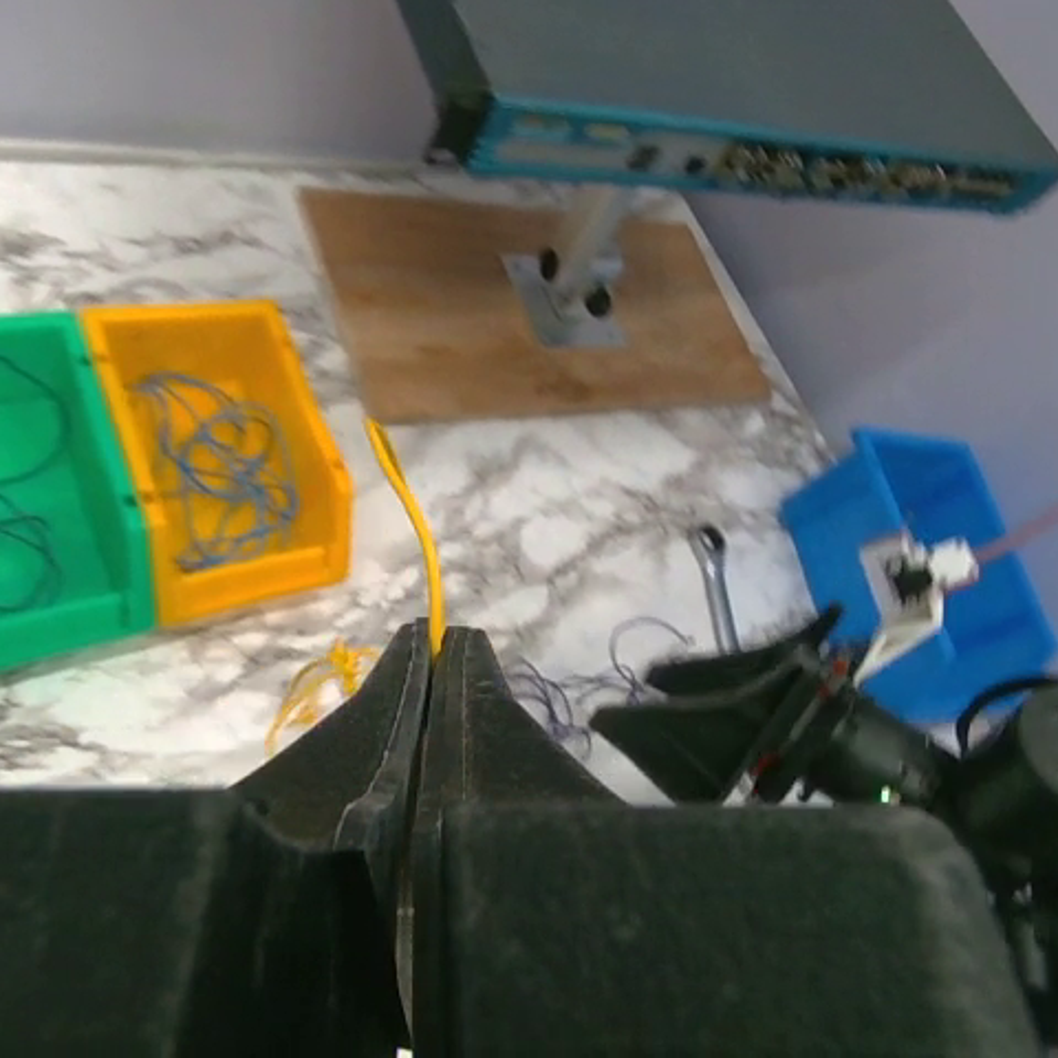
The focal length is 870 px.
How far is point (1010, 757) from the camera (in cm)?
35.4
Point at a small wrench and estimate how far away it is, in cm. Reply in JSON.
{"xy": [708, 545], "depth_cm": 73.6}
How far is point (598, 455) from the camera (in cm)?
73.3
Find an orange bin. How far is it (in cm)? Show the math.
Pixel: (234, 347)
Edges: (190, 304), (267, 598)
Span in pixels = √((267 - 190)² + (598 - 304)²) = 304 px
True span ≈ 18.3 cm
Distance from the camera = focal length × true span / span in pixels = 870 × 18.3 / 304 = 52.4 cm
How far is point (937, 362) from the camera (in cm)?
81.0
